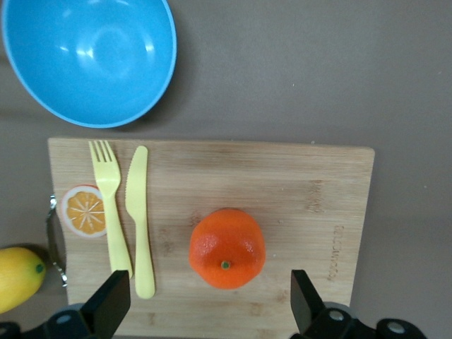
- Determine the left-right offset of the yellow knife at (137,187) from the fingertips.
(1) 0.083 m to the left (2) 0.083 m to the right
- 1
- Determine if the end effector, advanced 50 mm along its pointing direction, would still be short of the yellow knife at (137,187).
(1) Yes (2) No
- 1
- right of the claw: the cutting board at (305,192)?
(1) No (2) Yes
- 2
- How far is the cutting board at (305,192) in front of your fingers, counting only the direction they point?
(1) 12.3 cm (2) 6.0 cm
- 1
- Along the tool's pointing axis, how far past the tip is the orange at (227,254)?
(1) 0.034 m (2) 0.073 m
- 2
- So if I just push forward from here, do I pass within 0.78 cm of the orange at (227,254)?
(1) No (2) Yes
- 1
